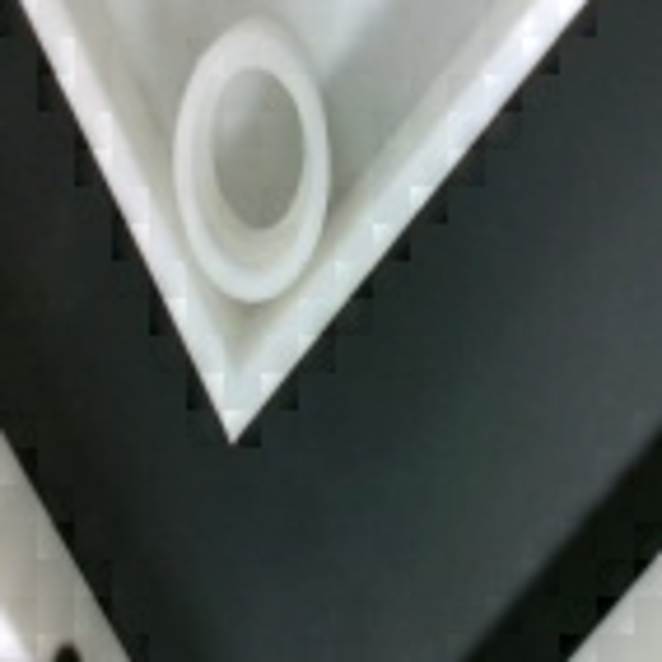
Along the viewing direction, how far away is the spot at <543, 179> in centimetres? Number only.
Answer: 18.6
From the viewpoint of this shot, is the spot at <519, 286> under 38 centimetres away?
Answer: Yes
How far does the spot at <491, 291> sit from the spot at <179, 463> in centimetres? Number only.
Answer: 8.6
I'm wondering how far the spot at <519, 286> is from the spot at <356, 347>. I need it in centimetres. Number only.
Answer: 4.3
